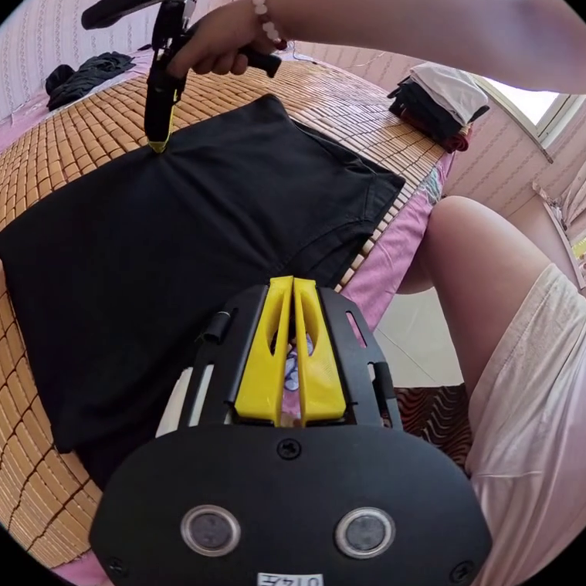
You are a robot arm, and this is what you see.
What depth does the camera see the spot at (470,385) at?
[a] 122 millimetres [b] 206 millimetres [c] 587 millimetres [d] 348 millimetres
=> b
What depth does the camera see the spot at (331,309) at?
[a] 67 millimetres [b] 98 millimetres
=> b
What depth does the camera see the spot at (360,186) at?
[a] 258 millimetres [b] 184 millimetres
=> a
